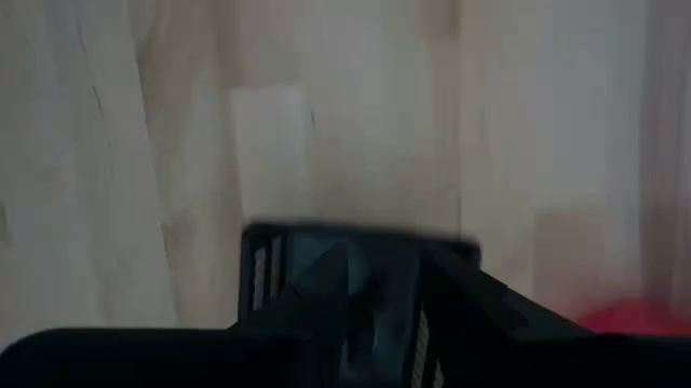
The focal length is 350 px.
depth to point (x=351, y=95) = 0.206 metres
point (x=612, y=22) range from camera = 0.203 metres
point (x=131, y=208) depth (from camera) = 0.211 metres
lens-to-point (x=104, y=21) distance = 0.195 metres
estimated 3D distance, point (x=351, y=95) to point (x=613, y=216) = 0.182 metres
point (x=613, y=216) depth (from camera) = 0.220 metres
